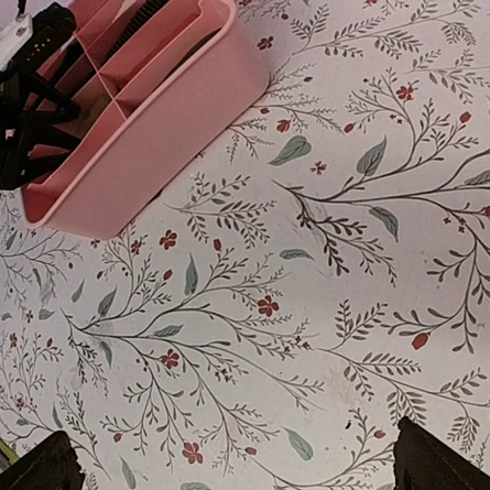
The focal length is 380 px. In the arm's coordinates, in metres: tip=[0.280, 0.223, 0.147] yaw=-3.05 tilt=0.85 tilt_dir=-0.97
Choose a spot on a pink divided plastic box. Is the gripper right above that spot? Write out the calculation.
Pink divided plastic box: pixel (154, 110)
Spot straight below the gripper: (346, 400)
Gap right in the image ≈ -0.091 m
Gap up in the image ≈ 0.189 m
Image right, in the arm's axes = (cos(yaw), sin(yaw)) = (cos(-3.05), sin(-3.05)) = (-0.996, -0.091)
Image up, in the arm's axes = (-sin(yaw), cos(yaw)) = (0.091, -0.996)
Move = gap right * image right + gap up * image up = -0.091 * (-0.996, -0.091) + 0.189 * (0.091, -0.996) = (0.108, -0.180) m
Goal = tip + move = (0.280, 0.223) + (0.108, -0.180) = (0.388, 0.043) m
Length of the move = sqrt(0.108^2 + (-0.180)^2) = 0.210 m
Lined up (within 0.02 m)? 0.210 >= 0.02, so no
